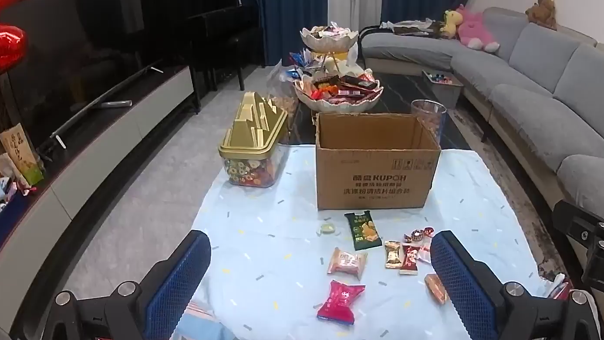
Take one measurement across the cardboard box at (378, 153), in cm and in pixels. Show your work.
Actual size ≈ 20.7 cm
Edges: (378, 113), (378, 208)
Size in pixels = 208 - 113 = 95 px
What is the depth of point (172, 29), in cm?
157.7
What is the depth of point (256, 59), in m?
2.83
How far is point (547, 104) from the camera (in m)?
1.04
